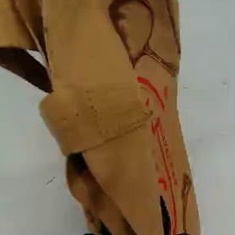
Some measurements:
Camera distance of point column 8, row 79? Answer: 0.36m.
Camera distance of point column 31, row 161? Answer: 0.34m.
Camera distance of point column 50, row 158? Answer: 0.34m.
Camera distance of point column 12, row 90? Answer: 0.36m.
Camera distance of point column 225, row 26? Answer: 0.41m.
